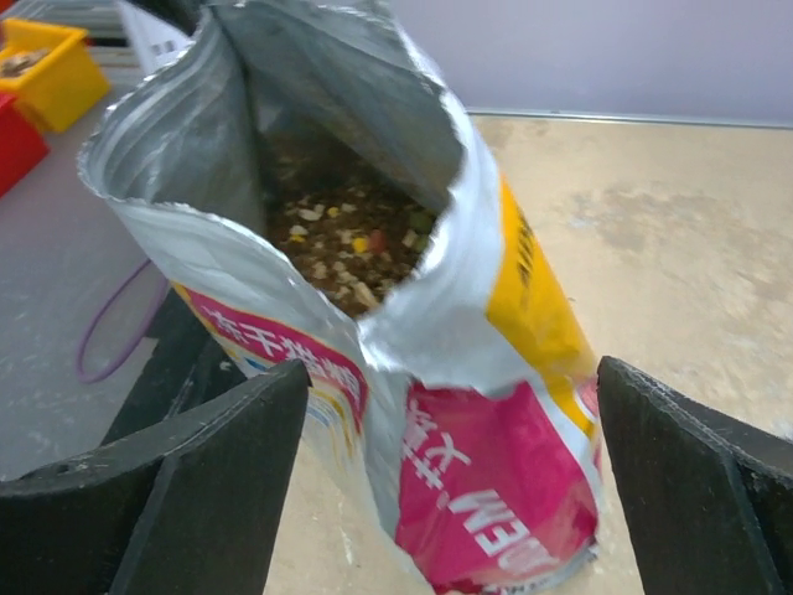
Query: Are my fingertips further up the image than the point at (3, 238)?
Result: no
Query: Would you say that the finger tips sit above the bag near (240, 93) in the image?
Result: no
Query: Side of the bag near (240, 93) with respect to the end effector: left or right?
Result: left
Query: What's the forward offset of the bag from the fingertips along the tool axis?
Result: approx. 14.3 cm
